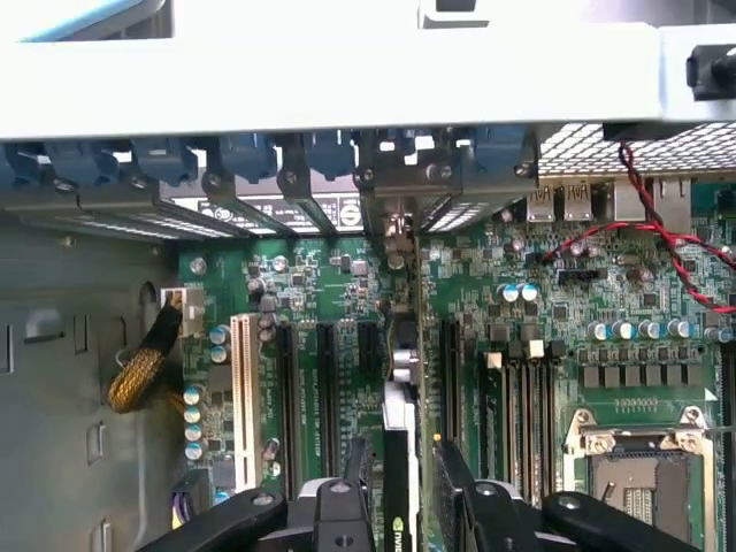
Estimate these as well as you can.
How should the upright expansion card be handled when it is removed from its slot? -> Hold it by its edges and pull straight out gently.
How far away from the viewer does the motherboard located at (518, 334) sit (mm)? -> 228 millimetres
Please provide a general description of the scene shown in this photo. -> The photo looks into an open computer case containing a green circuit board with expansion slots, memory slots and a processor socket. An expansion card is installed upright in one of the slots, and black gripper fingers reach in from the bottom edge on either side of it. A red and black twisted cable runs across the right side, and a bundled cable in a black and yellow sleeve is plugged in on the left.
